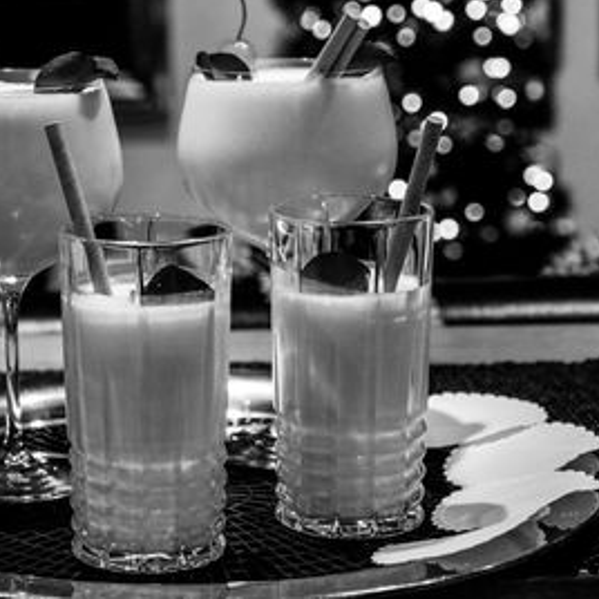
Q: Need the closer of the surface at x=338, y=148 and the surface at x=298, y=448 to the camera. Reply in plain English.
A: The nearer one is the surface at x=298, y=448.
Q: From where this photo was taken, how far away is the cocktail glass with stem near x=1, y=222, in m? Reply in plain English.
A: The camera is 1.173 meters from the cocktail glass with stem near x=1, y=222.
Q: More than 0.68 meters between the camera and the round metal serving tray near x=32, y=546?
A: Yes.
